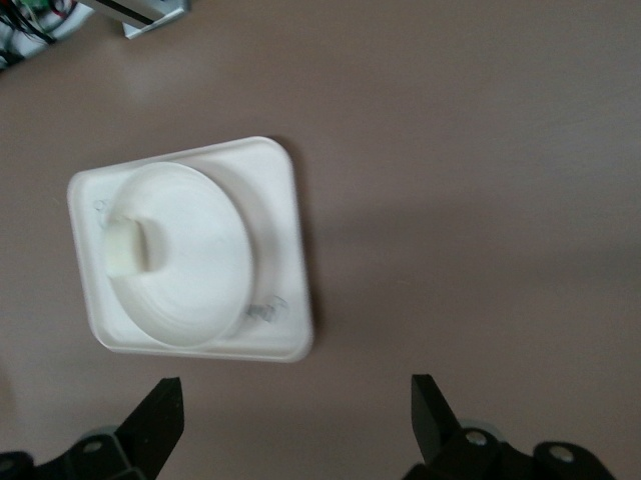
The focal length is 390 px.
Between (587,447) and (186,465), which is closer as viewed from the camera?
(587,447)

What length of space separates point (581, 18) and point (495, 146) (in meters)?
0.098

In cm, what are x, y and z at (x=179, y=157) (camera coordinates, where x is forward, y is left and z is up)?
(41.2, 15.3, 9.0)

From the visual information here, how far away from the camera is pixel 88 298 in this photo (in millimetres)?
487

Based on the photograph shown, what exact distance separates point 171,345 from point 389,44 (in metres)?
0.381

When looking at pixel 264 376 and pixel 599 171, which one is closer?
pixel 599 171

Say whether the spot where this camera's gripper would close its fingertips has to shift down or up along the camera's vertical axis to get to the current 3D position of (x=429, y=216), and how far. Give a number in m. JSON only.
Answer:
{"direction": "up", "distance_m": 0.081}

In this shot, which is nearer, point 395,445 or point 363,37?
point 363,37

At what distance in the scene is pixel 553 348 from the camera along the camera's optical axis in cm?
29.9

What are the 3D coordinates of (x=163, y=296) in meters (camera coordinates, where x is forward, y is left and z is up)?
(0.447, 0.185, -0.064)

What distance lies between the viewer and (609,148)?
0.267 metres

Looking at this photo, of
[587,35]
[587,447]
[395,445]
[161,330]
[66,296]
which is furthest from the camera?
[66,296]

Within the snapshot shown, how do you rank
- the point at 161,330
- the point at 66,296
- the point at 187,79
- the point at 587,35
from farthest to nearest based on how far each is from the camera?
1. the point at 66,296
2. the point at 161,330
3. the point at 187,79
4. the point at 587,35

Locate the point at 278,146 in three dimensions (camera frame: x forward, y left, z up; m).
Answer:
(0.357, 0.041, 0.088)

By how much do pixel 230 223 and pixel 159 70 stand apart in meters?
0.182

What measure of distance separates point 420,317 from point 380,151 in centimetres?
14.7

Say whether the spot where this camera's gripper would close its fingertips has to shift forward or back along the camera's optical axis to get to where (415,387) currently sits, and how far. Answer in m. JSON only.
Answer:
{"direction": "back", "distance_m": 0.024}

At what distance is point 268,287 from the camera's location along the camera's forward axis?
0.389 meters

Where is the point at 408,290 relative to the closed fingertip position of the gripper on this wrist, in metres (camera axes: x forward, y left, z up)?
(0.173, -0.085, 0.017)

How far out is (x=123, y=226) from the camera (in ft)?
1.471

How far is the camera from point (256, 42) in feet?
1.183

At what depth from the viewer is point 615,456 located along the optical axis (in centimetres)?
29.3

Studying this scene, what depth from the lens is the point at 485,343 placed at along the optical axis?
31.8cm

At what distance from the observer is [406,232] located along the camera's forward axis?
330 mm

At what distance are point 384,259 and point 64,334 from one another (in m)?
0.469

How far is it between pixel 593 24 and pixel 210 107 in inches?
12.76

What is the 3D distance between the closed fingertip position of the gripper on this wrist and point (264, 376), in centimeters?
26.3
